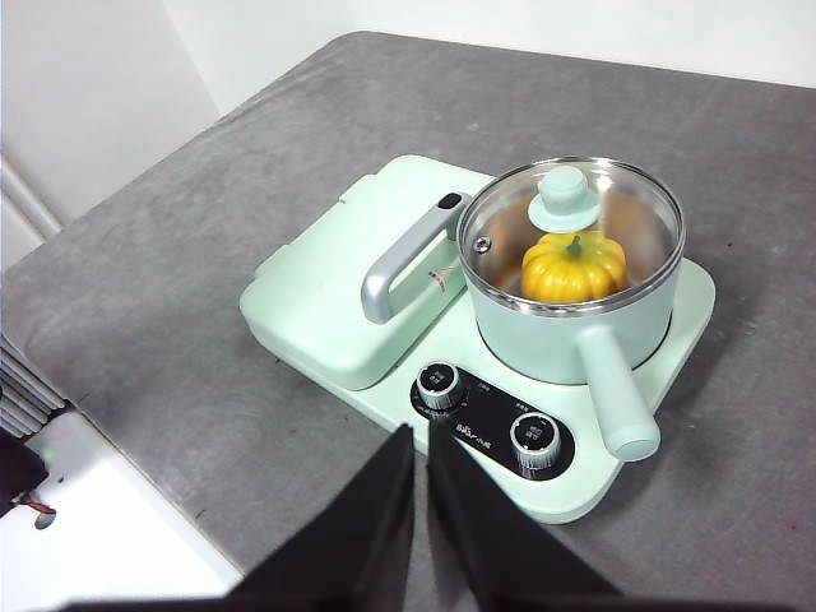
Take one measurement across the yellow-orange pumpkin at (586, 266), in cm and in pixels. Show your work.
True size ≈ 7.8 cm
Endpoints: (522, 266), (626, 266)
Size in the image = 626 − 522 = 104 px
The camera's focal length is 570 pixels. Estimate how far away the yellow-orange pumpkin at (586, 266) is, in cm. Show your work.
Depth = focal length × true size ÷ size in the image = 570 × 7.8 ÷ 104 = 42.8 cm
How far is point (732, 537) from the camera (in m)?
0.388
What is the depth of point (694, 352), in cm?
48.7
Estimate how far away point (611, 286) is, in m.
0.429
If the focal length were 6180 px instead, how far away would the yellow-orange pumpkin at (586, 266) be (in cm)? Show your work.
Depth = focal length × true size ÷ size in the image = 6180 × 7.8 ÷ 104 = 463.5 cm
